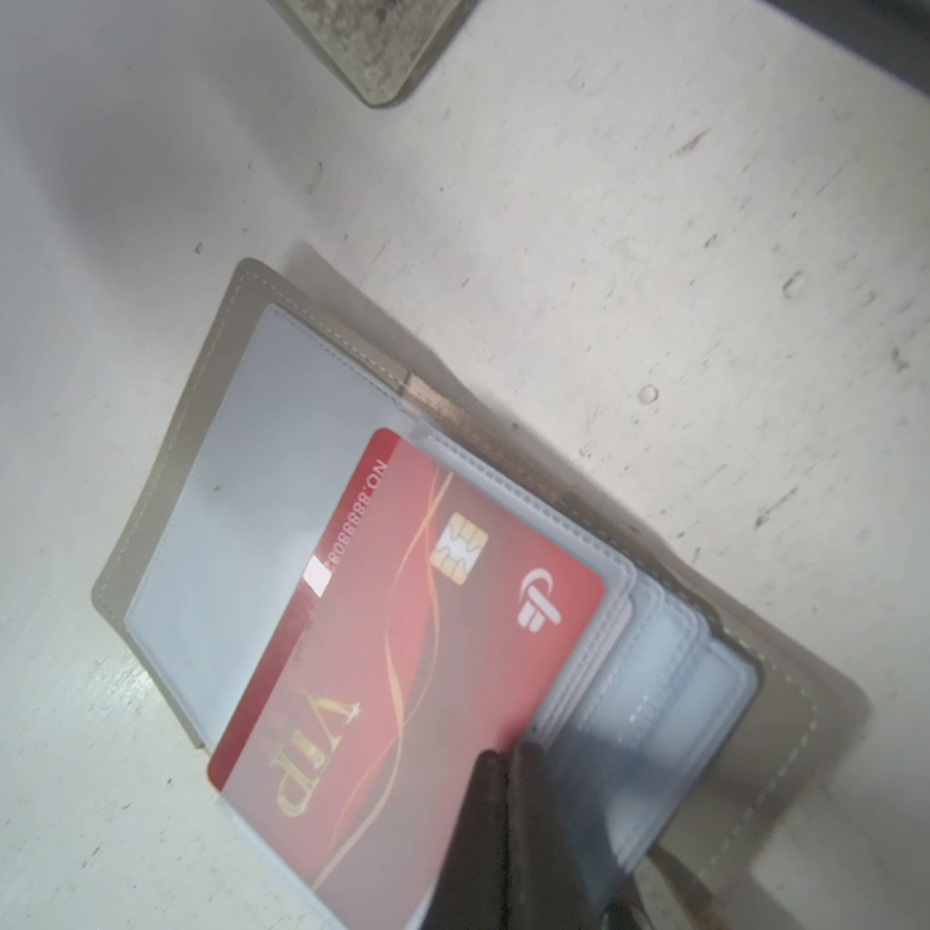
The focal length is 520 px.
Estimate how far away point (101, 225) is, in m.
0.19
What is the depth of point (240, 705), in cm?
11.9
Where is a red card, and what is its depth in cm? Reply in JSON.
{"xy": [442, 608], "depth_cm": 10.2}
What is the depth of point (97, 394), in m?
0.18
